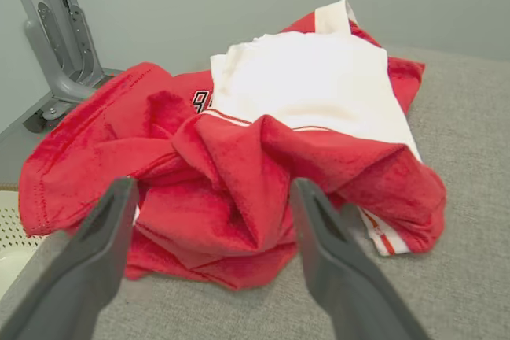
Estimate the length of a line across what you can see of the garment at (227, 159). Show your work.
Physical span: about 26.5 cm
Edges: (19, 204), (405, 121)
Span in pixels = sqrt((405 - 19)^2 + (204 - 121)^2) = 395 px
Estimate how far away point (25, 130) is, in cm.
97.9
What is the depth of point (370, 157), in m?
0.19
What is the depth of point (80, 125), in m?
0.31
